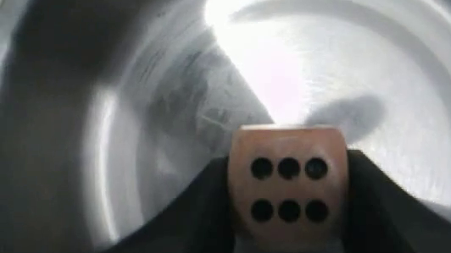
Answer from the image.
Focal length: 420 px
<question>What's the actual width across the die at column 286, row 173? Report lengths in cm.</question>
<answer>3.0</answer>
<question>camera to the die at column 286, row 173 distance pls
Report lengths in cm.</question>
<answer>10.5</answer>
